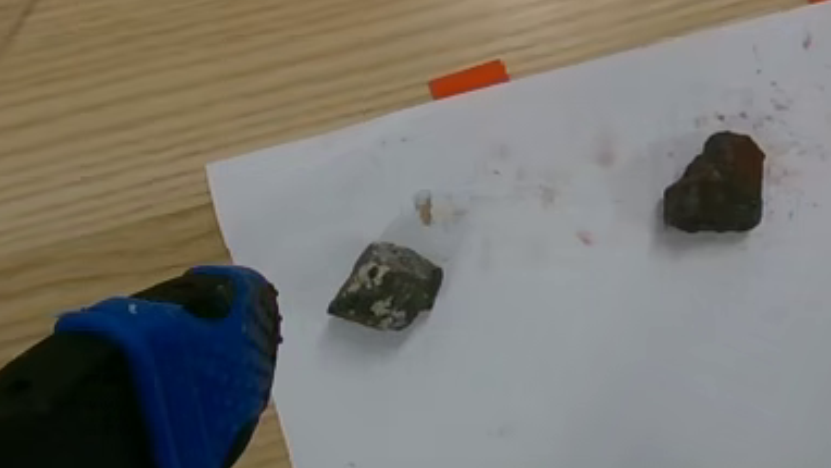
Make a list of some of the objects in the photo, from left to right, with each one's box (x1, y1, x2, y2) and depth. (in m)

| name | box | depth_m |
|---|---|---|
| dark rock | [328, 242, 444, 331] | 0.199 |
| orange tape strip | [429, 59, 509, 100] | 0.219 |
| dark rock | [663, 133, 766, 233] | 0.207 |

